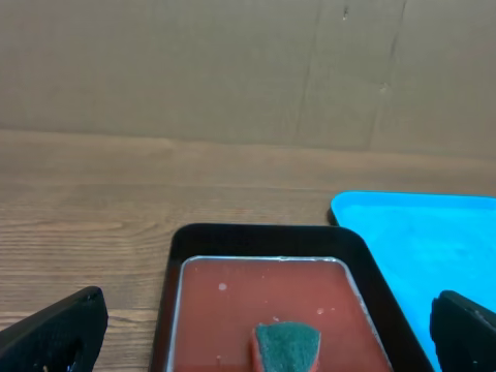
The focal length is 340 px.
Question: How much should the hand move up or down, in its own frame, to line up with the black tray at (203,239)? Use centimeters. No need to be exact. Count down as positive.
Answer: 12

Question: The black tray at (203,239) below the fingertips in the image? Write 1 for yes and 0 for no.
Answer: 0

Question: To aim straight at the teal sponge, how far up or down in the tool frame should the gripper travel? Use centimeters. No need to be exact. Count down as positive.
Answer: 14

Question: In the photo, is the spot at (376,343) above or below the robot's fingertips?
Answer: below

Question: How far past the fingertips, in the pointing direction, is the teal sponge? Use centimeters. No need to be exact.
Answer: 10

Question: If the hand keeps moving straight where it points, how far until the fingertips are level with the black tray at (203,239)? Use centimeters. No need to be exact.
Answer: 21

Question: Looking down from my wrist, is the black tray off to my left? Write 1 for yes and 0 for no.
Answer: 1

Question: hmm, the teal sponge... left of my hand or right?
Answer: right

